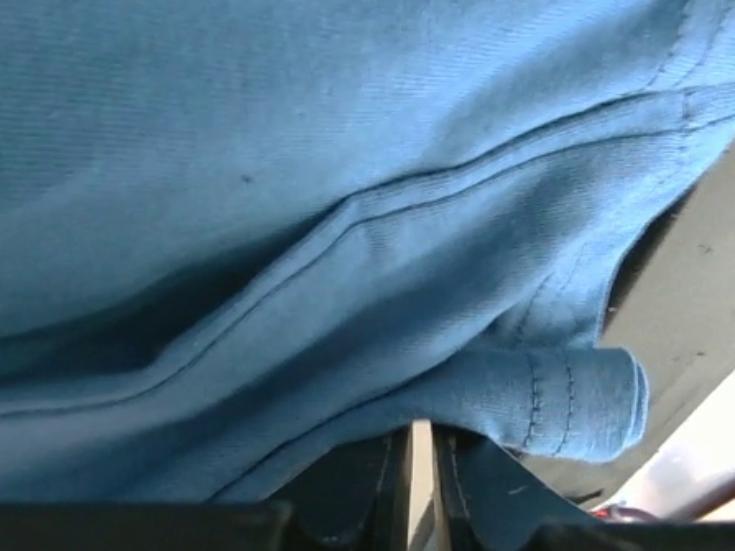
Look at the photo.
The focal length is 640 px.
Relative to the camera, the spot at (579, 255) sits at a depth of 13.2 cm.
Straight-line distance, the spot at (109, 25) to the spot at (489, 71): 5.0 cm.
Measured point to point, the spot at (579, 255) and the spot at (20, 15) are 10.4 cm apart.
The photo places the spot at (324, 140) at a depth of 8.8 cm.
Seen from the camera, the spot at (20, 15) lies at a depth of 6.6 cm.
